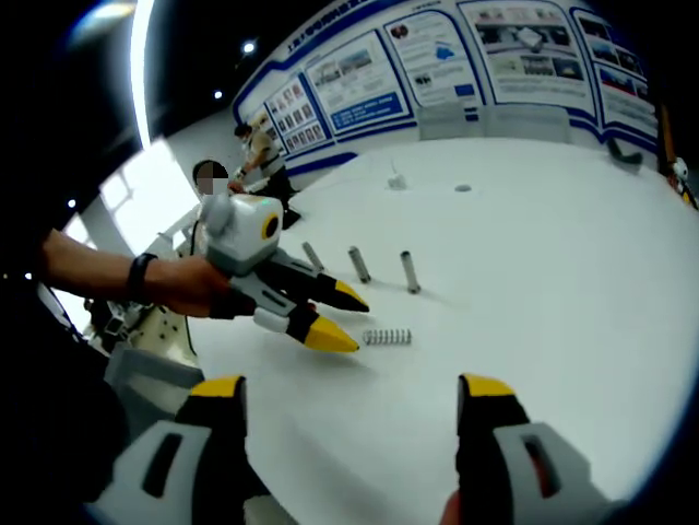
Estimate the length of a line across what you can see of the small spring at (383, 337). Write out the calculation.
Physical span ≈ 5.2 cm
Endpoints: (363, 337), (411, 337)
Span in pixels = 411 − 363 = 48 px
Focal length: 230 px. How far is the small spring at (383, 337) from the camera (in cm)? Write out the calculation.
Distance from the camera = focal length × physical span / span in pixels = 230 × 5.2 / 48 = 24.9 cm
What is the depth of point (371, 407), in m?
0.186
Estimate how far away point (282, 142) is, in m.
3.248
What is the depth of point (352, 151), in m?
2.639
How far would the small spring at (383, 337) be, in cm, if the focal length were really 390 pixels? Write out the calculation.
Distance from the camera = focal length × physical span / span in pixels = 390 × 5.2 / 48 = 42.2 cm
